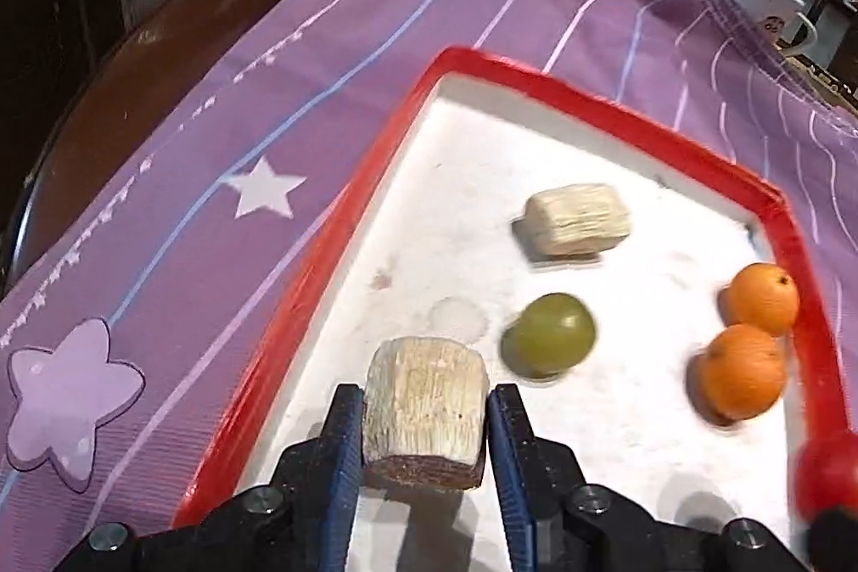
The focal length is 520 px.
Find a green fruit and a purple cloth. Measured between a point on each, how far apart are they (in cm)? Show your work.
Green fruit: at (549, 333), depth ≈ 15.7 cm
Purple cloth: at (344, 32), depth ≈ 26.2 cm
Offset in the image plane ≈ 16.8 cm
Depth offset = 26.2 - 15.7 = 10.5 cm
Straight-line distance = √(offset in the image plane² + depth offset²) = √(16.8² + 10.5²) = 19.8 cm
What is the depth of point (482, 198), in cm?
21.4
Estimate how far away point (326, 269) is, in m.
0.152
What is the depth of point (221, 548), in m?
0.064
